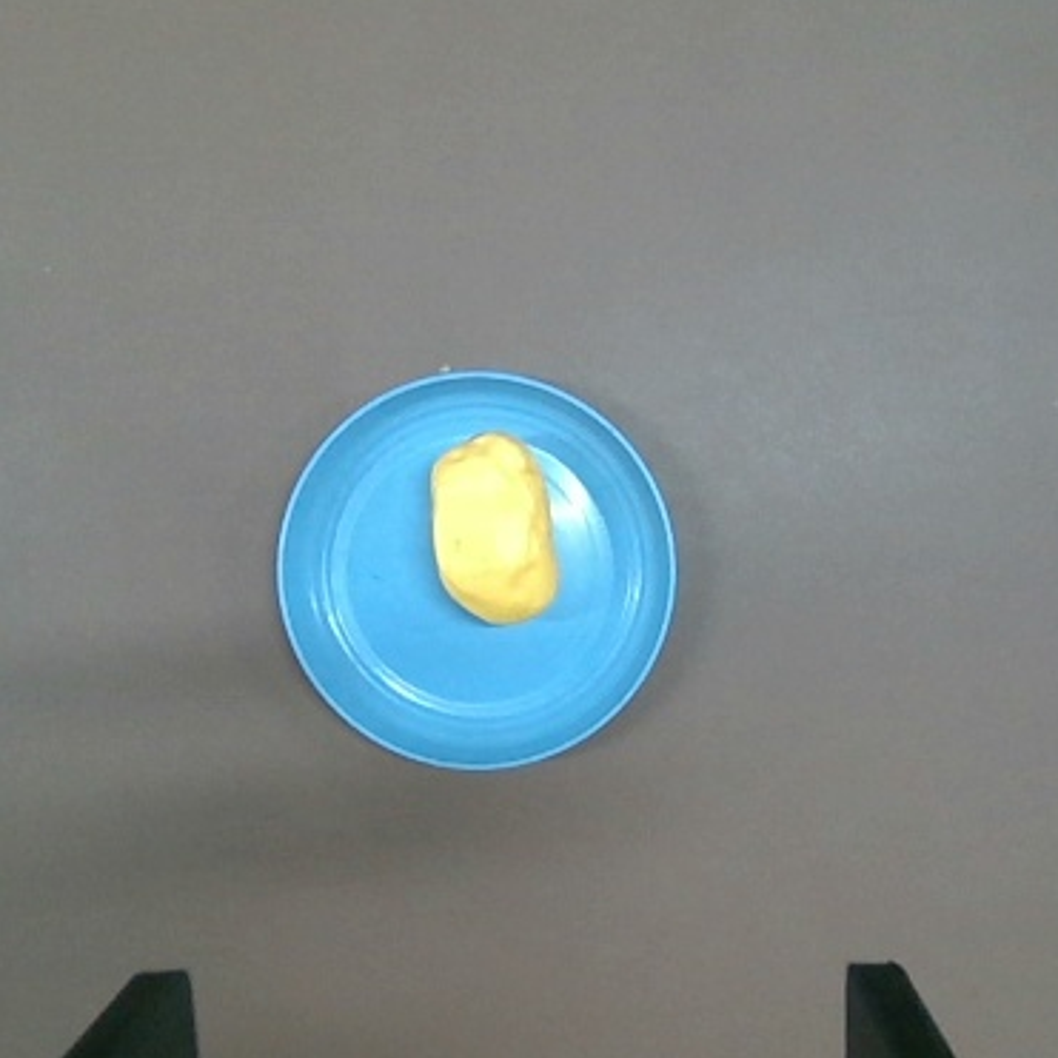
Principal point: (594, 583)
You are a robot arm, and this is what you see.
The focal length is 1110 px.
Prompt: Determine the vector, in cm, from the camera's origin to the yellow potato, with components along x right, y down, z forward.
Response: (-4.6, -1.9, 51.7)

